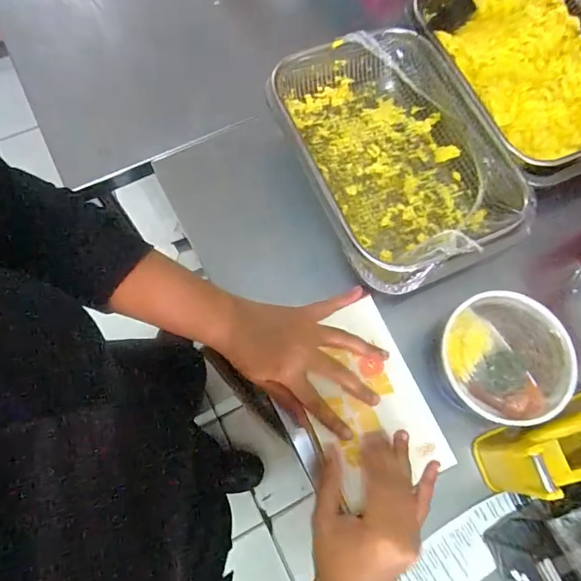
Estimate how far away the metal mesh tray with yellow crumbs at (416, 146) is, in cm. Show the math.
Endpoints: (344, 35), (462, 269)
Physical size ≈ 30.7 cm
Apparent size = √((462 - 344)² + (269 - 35)²) = 262 px
Focal length ≈ 450 px
Distance = focal length · physical size / apparent size = 450 · 30.7 / 262 = 52.7 cm
